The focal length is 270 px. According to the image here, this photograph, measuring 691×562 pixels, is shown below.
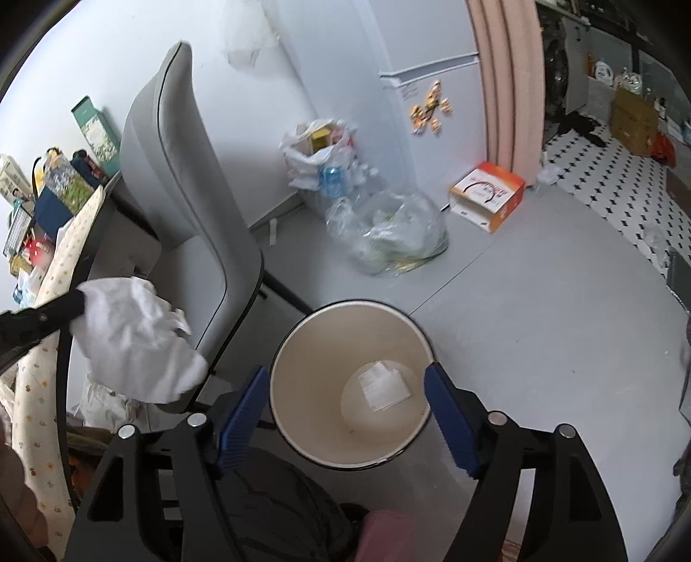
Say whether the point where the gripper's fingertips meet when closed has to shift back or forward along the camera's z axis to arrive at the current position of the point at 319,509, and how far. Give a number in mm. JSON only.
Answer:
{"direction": "forward", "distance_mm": 122}

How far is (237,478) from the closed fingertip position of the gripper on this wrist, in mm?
228

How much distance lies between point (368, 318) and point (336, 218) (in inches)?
19.30

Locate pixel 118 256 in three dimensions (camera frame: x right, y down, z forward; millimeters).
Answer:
(-1033, -181, 871)

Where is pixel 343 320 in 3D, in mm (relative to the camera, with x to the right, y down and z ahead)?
(-2, 39, 422)

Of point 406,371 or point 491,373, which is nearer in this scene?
point 406,371

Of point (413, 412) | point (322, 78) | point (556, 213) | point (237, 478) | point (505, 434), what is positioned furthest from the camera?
point (556, 213)

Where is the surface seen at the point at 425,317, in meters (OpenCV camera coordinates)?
(0.241, 0.064, 0.777)

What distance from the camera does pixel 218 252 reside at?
0.421 metres

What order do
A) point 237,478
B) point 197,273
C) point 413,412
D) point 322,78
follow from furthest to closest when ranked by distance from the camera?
point 322,78
point 197,273
point 413,412
point 237,478

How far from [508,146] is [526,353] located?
76.8cm

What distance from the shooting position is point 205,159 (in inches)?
13.56

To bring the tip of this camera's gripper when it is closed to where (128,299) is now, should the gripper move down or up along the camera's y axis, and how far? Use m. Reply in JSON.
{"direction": "up", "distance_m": 0.034}

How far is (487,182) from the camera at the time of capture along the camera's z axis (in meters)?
0.832

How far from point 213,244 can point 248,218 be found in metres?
0.850

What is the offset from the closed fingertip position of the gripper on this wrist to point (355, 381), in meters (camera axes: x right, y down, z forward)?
(0.021, 0.144, 0.417)

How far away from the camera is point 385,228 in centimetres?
75.8

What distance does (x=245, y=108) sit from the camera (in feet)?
2.624

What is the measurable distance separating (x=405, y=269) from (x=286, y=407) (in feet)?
2.049

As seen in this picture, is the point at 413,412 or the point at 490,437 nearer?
the point at 490,437

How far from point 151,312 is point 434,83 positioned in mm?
836

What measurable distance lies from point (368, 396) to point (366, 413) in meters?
0.036

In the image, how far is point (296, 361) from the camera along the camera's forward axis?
417 millimetres

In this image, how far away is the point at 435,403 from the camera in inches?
3.84

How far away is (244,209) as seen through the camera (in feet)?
3.705

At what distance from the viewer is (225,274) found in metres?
0.458
